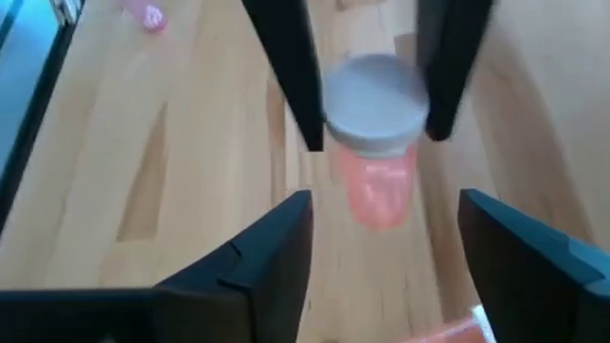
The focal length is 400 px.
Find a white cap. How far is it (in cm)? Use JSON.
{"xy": [375, 96], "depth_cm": 8.3}
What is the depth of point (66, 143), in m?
0.323
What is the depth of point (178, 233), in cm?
26.3
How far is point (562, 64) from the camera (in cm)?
26.5
